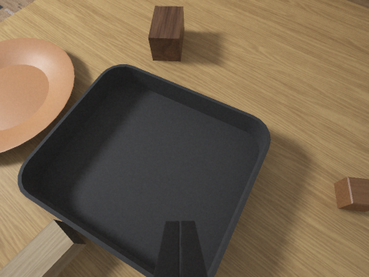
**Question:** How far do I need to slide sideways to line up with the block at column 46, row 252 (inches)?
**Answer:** 6.4in to the left.

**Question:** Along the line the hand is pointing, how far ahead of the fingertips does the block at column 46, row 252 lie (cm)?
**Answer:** Approx. 16.5cm.

